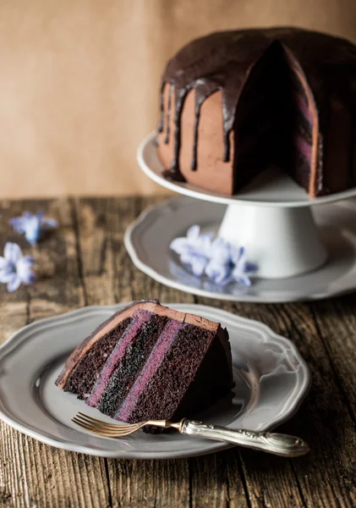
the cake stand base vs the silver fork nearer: The silver fork
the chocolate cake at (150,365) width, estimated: 8.5 centimeters
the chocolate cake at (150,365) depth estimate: 81.9 centimeters
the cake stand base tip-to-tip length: 10.2 centimeters
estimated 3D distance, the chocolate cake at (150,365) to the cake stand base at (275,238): 27.4 centimeters
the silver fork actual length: 15.7 centimeters
